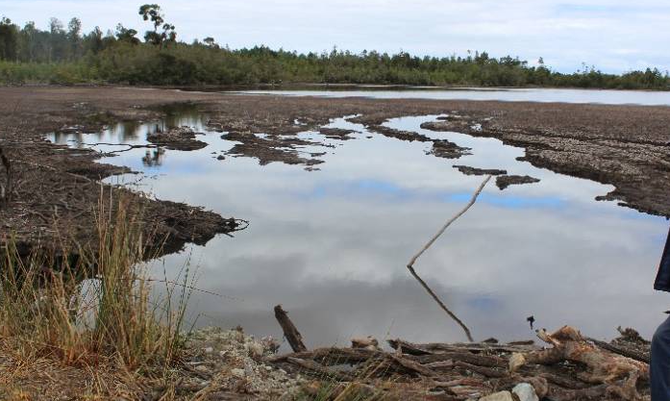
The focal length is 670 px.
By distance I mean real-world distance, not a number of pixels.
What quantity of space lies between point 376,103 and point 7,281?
3938 cm

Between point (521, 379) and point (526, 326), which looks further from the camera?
point (526, 326)

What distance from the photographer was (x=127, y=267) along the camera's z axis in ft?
16.6

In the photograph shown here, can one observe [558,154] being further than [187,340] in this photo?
Yes

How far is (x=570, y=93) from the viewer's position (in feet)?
226

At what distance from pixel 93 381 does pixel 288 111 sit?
31.2 metres

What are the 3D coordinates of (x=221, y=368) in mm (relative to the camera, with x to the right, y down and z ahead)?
(-894, 1330, 5374)

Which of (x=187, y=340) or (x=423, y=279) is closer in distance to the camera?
(x=187, y=340)

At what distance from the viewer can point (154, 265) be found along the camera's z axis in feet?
31.2

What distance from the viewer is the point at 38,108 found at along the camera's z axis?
105 ft

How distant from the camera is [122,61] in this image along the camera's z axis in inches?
2697

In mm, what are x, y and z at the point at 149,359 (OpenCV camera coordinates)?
(-1352, 1158, 4992)

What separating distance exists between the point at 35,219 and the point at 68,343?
5.05 meters

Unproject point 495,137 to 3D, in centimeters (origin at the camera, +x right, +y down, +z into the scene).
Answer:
(622, -246, 2548)

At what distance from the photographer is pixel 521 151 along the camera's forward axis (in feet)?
72.1

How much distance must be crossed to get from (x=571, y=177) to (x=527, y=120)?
1417 cm

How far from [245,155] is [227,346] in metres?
14.5

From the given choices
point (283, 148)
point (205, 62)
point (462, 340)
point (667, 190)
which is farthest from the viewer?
point (205, 62)

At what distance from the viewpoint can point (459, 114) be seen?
35102 millimetres

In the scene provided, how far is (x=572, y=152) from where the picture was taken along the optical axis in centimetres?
2005

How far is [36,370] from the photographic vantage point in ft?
15.1

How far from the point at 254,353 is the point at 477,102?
42412 mm

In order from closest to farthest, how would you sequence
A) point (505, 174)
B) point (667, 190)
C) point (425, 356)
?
1. point (425, 356)
2. point (667, 190)
3. point (505, 174)
